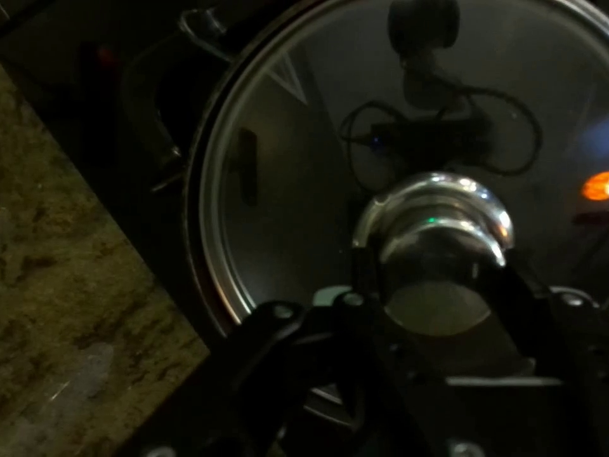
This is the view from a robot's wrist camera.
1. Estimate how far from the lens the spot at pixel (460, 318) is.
Approximately 14.7 centimeters.
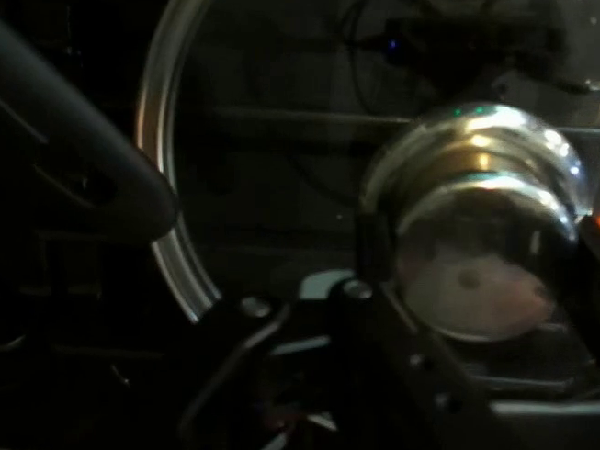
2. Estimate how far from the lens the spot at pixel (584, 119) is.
Approximately 22.1 centimeters.
